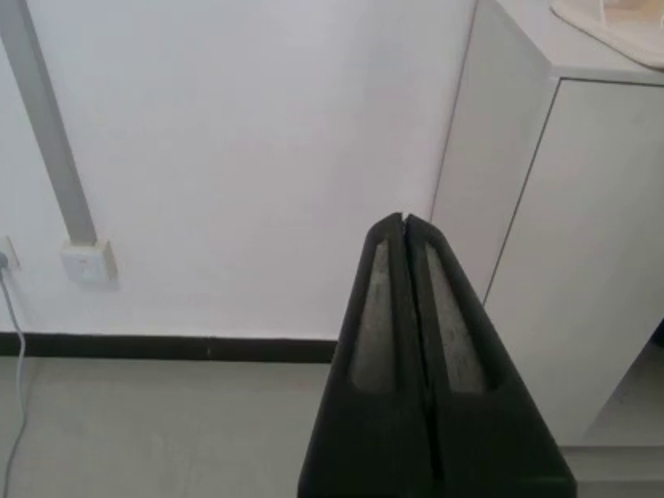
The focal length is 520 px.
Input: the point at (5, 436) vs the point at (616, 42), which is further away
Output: point at (5, 436)
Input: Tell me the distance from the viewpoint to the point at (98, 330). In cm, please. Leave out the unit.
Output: 93.7
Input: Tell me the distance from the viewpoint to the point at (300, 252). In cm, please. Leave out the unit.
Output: 84.3
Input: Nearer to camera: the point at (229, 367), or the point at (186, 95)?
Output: point at (186, 95)
